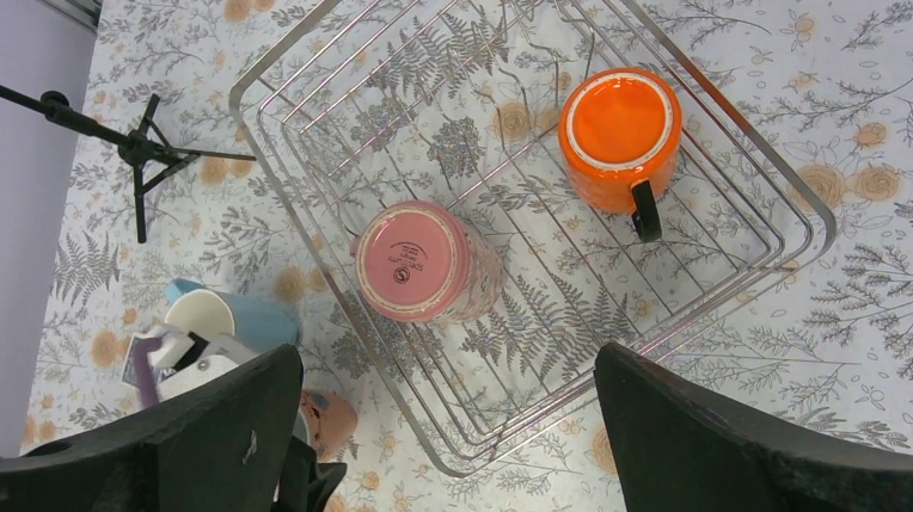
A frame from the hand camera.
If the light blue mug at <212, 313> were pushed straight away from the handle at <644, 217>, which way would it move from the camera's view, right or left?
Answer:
left
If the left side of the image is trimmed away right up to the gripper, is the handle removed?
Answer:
no
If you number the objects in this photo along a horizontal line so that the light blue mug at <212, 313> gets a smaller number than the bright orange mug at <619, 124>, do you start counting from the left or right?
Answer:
left
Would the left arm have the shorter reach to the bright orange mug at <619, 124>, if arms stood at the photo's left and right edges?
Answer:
no
